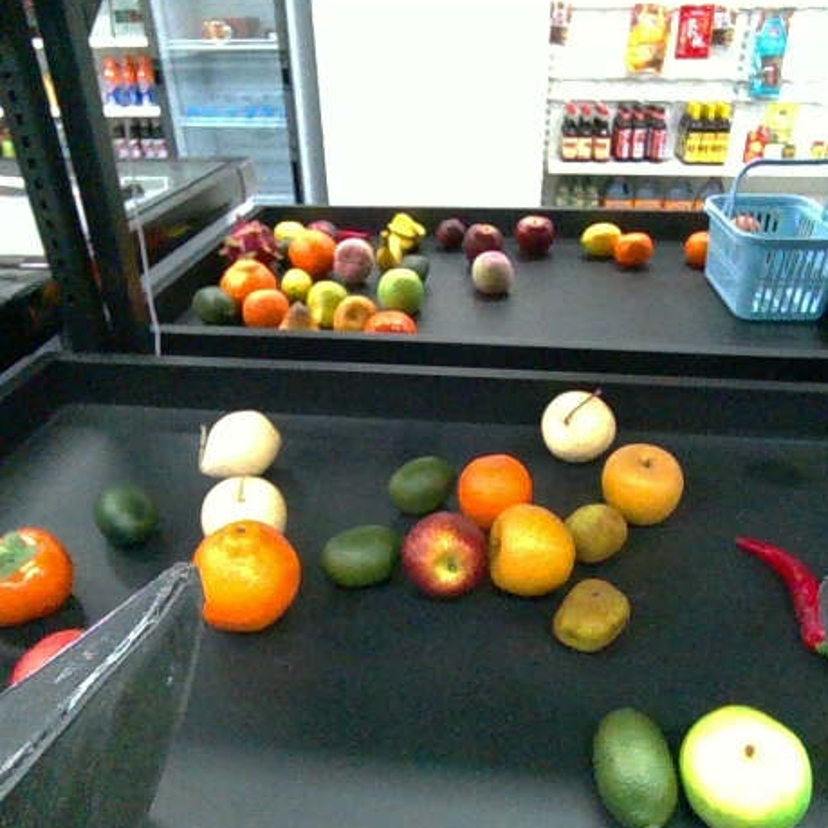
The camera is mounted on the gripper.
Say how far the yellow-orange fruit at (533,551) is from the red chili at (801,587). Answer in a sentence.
In the real scene, the yellow-orange fruit and the red chili are separated by 25.5 cm, point to point.

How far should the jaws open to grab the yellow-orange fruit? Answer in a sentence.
Measured across, the yellow-orange fruit comes to 8.0 cm.

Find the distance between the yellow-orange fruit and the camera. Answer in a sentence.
The z-distance from the camera to the yellow-orange fruit is 66.8 cm.

